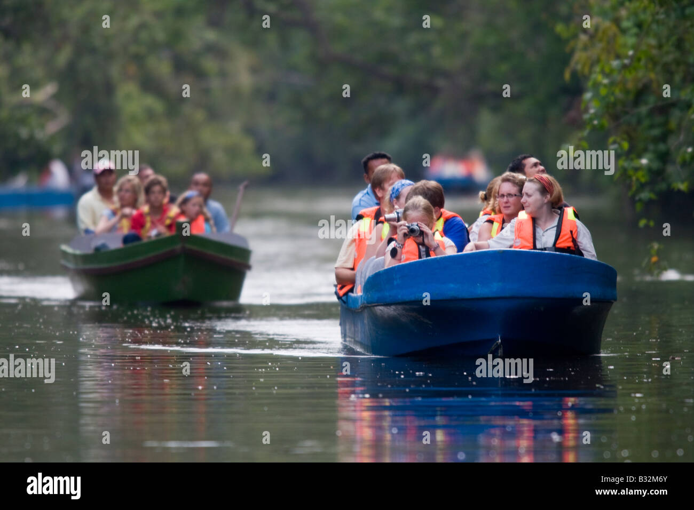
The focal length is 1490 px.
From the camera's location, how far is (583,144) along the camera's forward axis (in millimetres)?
14820

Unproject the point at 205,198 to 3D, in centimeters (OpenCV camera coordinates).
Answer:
(-172, -69, 1814)

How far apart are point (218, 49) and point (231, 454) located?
50668 mm

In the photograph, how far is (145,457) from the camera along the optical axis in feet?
25.1

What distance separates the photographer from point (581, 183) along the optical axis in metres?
56.6

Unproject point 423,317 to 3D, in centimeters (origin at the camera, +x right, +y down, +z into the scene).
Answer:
(58, 47, 1125)

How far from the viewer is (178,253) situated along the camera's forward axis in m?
17.1

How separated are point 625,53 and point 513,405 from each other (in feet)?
23.4

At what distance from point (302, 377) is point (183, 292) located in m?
6.90

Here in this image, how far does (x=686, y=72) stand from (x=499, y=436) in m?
8.99

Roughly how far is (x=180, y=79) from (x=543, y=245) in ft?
148

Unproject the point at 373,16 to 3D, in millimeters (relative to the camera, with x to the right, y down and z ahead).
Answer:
(740, -6543, 40844)

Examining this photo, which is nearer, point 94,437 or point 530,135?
point 94,437

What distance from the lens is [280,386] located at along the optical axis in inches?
404

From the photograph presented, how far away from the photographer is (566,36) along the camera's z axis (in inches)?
792

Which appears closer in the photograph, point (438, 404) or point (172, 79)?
point (438, 404)

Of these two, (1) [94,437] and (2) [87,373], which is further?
(2) [87,373]

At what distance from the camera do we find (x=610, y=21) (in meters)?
16.2

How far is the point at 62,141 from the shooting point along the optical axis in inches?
2023

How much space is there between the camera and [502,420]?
343 inches

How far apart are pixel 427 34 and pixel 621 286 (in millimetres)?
22000
